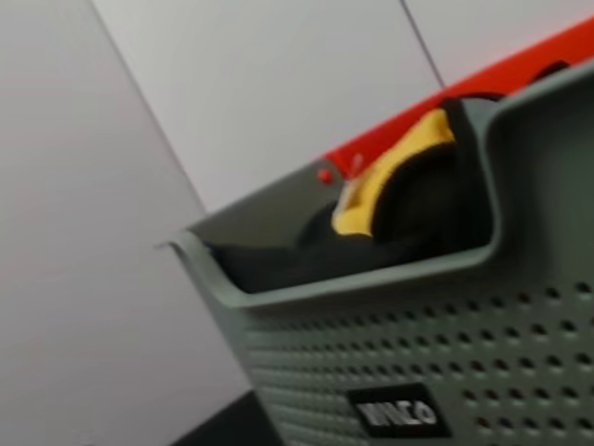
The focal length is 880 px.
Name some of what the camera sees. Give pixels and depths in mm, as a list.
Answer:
- storage box [562, 372]: 258 mm

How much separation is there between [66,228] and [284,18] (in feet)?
0.994

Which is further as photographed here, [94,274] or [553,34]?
[94,274]

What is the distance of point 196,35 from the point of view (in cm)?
85.6

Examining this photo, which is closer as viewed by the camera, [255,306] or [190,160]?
[255,306]

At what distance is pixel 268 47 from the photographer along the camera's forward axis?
2.565 feet

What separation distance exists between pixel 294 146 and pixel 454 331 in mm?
534

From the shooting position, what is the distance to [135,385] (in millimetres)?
880

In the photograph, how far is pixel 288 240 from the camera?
0.506 metres

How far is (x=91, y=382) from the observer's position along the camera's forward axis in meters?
0.853

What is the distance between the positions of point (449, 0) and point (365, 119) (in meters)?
0.141

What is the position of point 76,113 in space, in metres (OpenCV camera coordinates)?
(-0.220, -0.110, 0.906)

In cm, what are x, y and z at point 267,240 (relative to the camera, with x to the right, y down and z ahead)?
(-1.7, 1.0, 49.8)

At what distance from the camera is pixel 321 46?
729mm

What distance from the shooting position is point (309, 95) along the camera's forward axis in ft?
2.506

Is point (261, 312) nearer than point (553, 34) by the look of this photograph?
Yes

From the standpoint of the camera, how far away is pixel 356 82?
0.714 meters

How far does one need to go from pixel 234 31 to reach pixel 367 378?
1.719 ft
